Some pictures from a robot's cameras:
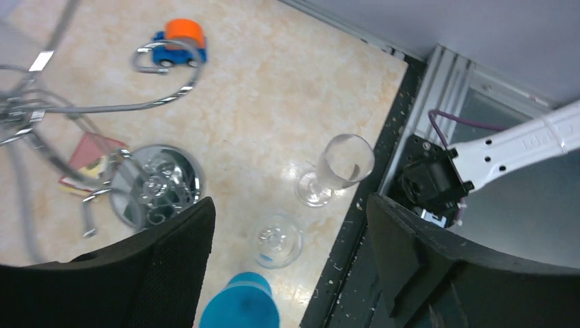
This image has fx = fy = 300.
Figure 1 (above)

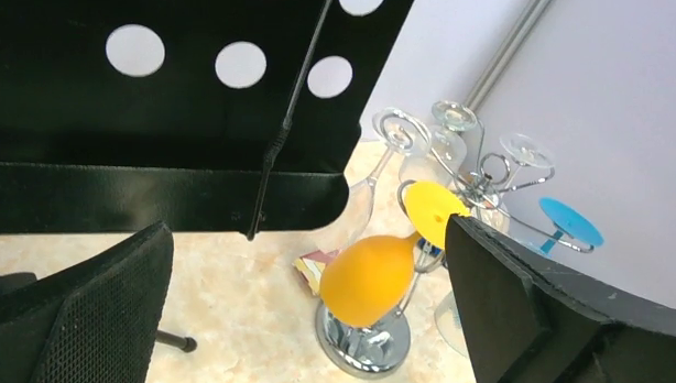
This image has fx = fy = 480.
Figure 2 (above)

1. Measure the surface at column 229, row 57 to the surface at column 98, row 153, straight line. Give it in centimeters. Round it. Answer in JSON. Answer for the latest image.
{"result_cm": 7}
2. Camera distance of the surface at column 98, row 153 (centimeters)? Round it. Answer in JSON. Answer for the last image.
{"result_cm": 20}
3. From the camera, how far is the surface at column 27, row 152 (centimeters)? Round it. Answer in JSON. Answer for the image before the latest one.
{"result_cm": 48}
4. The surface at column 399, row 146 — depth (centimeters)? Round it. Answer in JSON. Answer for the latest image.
{"result_cm": 50}
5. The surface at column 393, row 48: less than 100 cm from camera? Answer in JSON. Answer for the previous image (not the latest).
{"result": true}
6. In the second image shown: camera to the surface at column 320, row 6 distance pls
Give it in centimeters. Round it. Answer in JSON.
{"result_cm": 20}
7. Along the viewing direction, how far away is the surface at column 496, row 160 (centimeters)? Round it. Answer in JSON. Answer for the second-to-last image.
{"result_cm": 36}
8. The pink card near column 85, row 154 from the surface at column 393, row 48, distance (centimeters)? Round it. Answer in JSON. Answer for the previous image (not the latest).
{"result_cm": 61}
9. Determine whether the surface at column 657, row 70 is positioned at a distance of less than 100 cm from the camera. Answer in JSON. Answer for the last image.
{"result": true}
